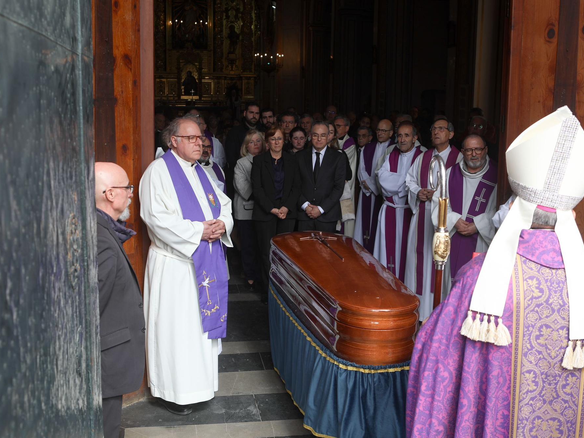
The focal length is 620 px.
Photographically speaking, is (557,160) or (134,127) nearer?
(557,160)

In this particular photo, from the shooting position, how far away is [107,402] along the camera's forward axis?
267 centimetres

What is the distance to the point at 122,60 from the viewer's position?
3772mm

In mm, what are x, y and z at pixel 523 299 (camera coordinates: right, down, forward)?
(790, 276, 2090)

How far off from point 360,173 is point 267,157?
1.70 meters

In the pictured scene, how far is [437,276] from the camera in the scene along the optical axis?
283cm

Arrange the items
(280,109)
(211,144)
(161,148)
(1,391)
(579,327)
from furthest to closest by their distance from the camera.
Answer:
1. (280,109)
2. (211,144)
3. (161,148)
4. (579,327)
5. (1,391)

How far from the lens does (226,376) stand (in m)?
4.50

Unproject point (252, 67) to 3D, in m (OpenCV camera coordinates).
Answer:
(-1.33, -5.06, 20.67)

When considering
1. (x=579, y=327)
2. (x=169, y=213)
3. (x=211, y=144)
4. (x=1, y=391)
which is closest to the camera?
(x=1, y=391)

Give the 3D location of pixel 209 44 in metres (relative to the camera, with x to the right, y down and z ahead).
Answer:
(-2.79, -5.87, 20.86)

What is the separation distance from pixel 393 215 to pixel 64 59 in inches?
221

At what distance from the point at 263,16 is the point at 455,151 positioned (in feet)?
54.1

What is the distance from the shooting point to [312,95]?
18.4 meters

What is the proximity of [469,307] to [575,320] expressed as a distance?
340mm

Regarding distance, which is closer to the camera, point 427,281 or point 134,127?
point 134,127

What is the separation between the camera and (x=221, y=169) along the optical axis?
21.8 ft

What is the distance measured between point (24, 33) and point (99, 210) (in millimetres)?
2188

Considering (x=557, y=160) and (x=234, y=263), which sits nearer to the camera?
(x=557, y=160)

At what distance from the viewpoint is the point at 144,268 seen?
165 inches

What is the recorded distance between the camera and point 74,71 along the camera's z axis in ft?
2.45

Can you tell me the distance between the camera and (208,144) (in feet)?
20.3

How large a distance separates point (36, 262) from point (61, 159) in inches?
5.3
